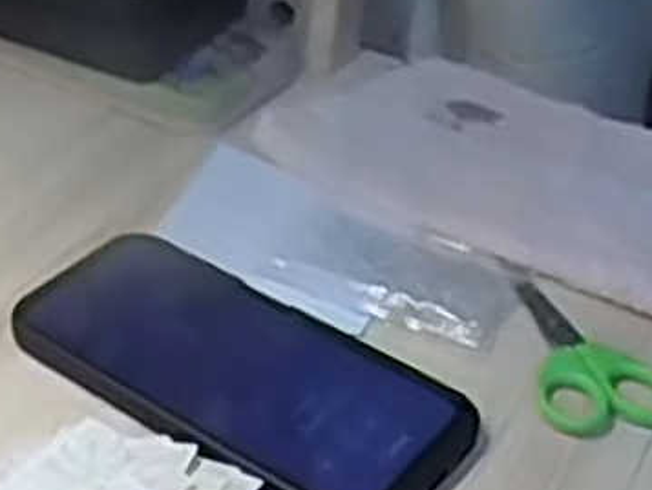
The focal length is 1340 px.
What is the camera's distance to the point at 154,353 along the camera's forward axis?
1.574 feet

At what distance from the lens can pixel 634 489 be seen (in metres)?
0.473

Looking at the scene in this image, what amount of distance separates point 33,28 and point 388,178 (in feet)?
0.650

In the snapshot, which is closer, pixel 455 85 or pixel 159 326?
pixel 159 326

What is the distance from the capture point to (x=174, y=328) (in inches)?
19.39

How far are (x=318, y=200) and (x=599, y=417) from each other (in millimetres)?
155

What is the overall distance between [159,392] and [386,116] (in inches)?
9.23

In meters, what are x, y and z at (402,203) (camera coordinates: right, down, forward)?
(0.033, -0.018, 0.587)

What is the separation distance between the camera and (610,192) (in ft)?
1.965

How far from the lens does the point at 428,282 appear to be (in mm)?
533

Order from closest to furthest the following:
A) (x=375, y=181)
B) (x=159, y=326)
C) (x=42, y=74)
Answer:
(x=159, y=326)
(x=375, y=181)
(x=42, y=74)

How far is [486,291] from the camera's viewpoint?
539 millimetres

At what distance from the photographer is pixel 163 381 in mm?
468

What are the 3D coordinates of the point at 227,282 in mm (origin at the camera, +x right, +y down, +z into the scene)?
(-38, 14, 518)

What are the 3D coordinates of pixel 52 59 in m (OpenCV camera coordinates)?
(-0.137, -0.093, 0.660)

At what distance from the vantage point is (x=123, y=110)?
64.0 centimetres

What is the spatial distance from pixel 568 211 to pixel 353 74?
0.529 ft

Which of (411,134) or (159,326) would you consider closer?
(159,326)

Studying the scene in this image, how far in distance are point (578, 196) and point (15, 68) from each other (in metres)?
0.281

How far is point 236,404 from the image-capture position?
46.3cm

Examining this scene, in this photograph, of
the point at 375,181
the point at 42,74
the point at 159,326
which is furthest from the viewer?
the point at 42,74

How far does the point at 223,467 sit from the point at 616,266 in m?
0.197
